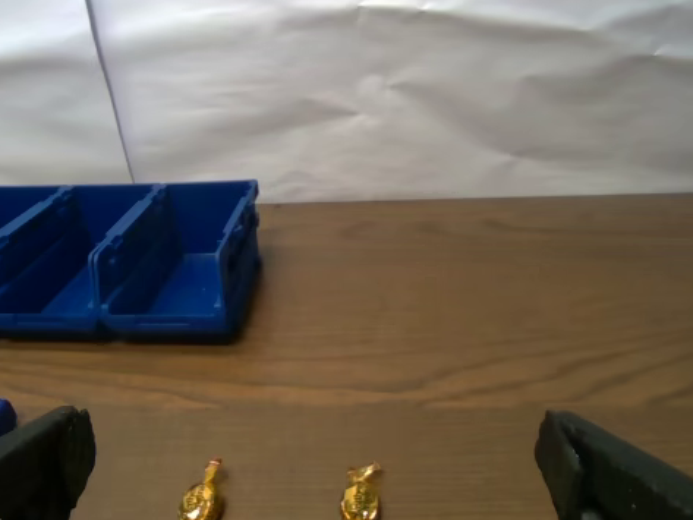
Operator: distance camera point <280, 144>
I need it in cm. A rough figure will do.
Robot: 56 cm
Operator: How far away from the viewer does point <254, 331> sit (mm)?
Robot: 390 mm
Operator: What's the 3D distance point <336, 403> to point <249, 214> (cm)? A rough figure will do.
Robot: 18 cm
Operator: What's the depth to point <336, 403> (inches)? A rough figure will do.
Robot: 13 in
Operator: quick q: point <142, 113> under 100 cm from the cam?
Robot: yes
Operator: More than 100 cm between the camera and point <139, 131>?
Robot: no
